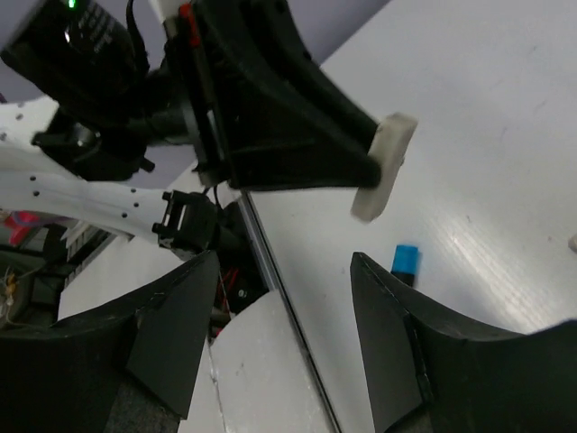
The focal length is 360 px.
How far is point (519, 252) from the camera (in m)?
0.345
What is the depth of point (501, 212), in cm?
37.0
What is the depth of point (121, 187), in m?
0.458
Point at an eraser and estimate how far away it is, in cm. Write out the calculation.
Position in the image: (382, 166)
Edges: (362, 221), (401, 114)
Apparent span = sqrt((401 - 362)^2 + (221 - 114)^2) = 114 px
Physical span: about 5.5 cm
Depth = focal length * physical span / apparent span = 360 * 5.5 / 114 = 17.4 cm
